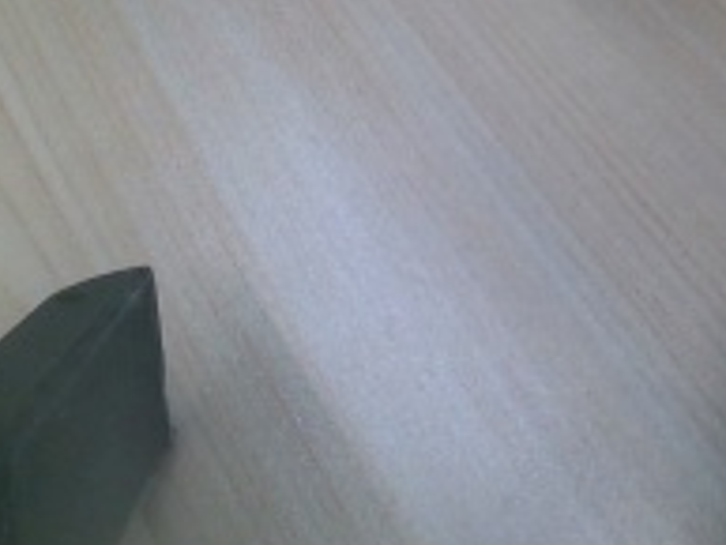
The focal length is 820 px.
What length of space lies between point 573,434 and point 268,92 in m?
0.071

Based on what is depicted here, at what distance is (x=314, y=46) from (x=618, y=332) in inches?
2.67

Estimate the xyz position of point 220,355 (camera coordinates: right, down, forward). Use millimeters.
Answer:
(-19, 11, 110)

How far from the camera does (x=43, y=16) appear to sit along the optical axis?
0.469 ft

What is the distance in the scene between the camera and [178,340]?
11.1cm

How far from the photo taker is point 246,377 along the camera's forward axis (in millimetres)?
108

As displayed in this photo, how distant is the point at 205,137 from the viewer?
128 mm

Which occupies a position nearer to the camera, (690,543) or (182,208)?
(690,543)

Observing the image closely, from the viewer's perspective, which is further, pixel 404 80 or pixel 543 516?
pixel 404 80

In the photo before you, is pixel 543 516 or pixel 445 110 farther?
pixel 445 110

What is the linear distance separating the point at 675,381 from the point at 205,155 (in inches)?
2.96

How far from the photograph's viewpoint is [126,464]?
0.083 m

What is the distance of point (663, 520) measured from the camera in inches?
3.74

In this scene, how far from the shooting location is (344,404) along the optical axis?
10.5cm

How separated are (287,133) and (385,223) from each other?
0.89 inches

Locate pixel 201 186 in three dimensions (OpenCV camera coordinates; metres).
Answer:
(-0.024, -0.013, 0.123)

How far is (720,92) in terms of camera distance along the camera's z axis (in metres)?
0.125

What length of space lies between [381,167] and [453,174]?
1.1cm

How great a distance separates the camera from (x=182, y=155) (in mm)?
126

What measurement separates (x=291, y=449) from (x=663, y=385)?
0.048 m

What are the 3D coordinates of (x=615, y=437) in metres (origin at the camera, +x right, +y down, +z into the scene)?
(0.031, 0.021, 0.100)
